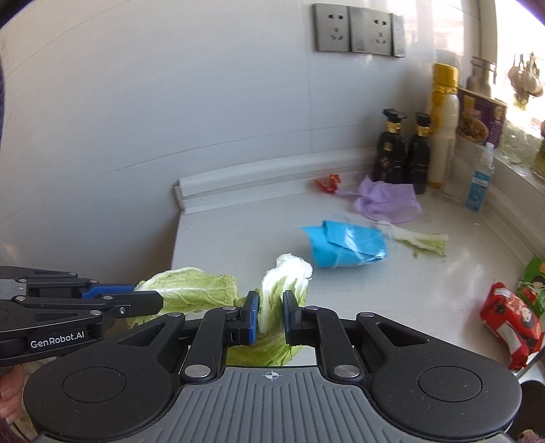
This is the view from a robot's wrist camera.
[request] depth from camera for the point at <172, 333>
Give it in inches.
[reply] Around 2.9 inches.
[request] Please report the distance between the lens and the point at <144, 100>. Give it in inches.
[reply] Around 13.0 inches.
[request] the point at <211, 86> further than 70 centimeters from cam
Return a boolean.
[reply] False
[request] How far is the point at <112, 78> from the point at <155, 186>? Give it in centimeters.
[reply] Around 21.9 centimeters.
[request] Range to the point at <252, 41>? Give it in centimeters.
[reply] Around 30.7 centimeters.
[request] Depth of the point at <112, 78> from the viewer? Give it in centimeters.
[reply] Around 29.0 centimeters.
